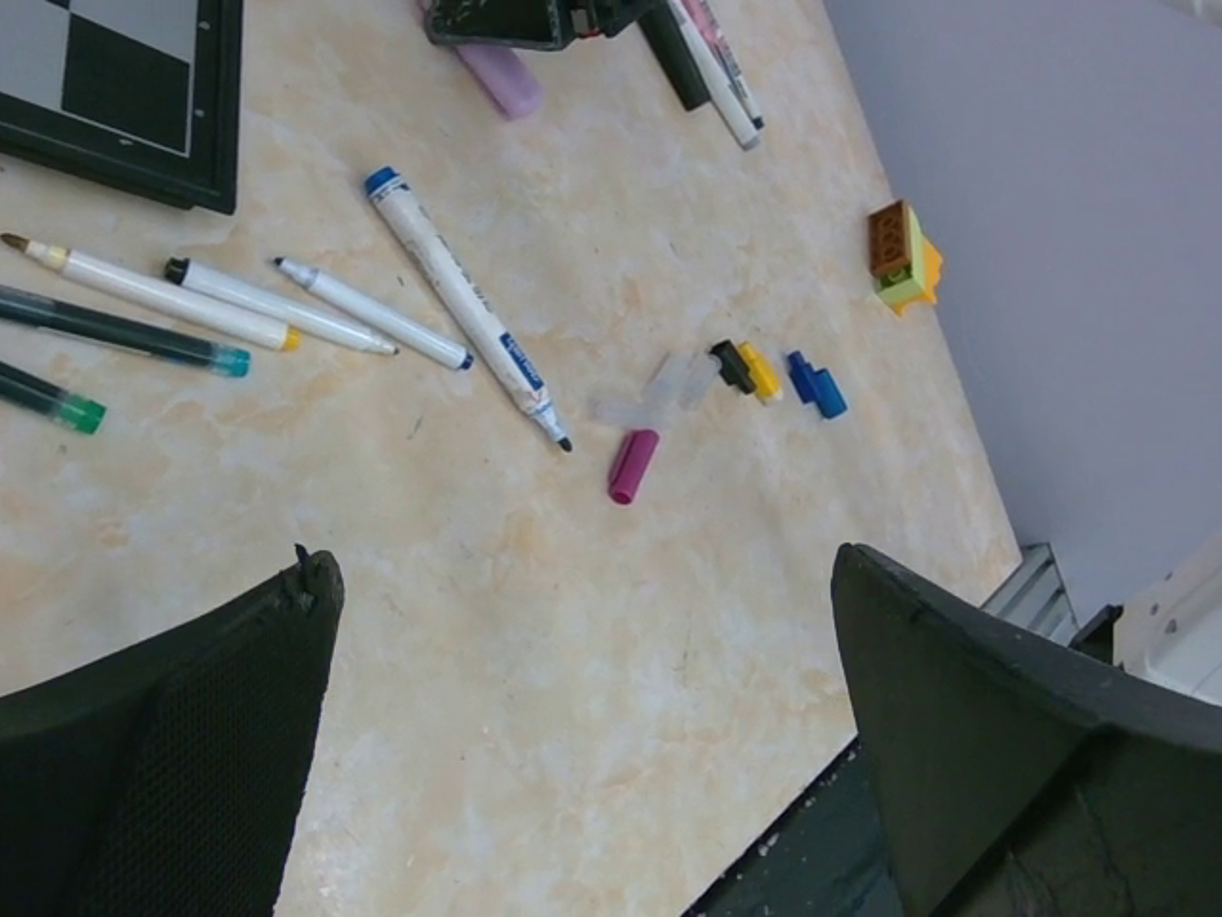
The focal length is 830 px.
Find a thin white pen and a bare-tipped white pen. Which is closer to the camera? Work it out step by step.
Thin white pen: pixel (188, 272), depth ≈ 26.5 cm
Bare-tipped white pen: pixel (312, 277), depth ≈ 29.9 cm
Depths: 26.5 < 29.9
Closer to the camera: thin white pen
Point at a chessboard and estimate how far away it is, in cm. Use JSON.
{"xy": [86, 85], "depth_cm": 24.5}
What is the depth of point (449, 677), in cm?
30.4
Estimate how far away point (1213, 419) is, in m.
0.684
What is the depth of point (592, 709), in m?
0.347
